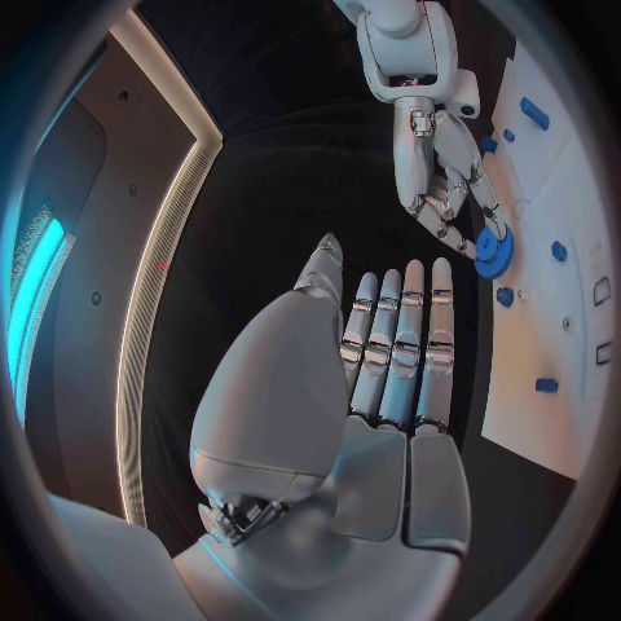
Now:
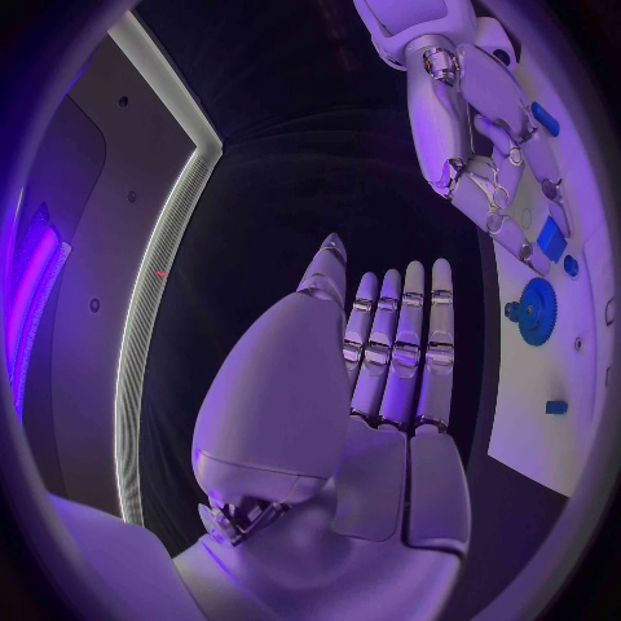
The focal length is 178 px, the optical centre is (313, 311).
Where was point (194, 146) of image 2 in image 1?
[194, 139]
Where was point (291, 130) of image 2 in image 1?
[291, 123]
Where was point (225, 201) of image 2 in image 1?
[225, 194]
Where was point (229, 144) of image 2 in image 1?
[229, 137]
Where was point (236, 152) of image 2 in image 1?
[235, 144]
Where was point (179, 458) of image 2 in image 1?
[181, 449]
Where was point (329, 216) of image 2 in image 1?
[328, 209]
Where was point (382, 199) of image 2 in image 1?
[381, 192]
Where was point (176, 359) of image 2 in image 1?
[178, 351]
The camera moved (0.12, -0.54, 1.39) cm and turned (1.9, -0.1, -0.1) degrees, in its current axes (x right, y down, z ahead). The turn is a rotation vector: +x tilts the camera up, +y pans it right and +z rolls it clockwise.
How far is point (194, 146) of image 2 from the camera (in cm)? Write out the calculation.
Same point in image 1: (194, 139)
Lens distortion: too large to triangulate
Depth ≈ 108.1 cm
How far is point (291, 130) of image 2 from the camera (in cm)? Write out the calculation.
Same point in image 1: (291, 123)
Lens distortion: too large to triangulate
Depth ≈ 92.3 cm
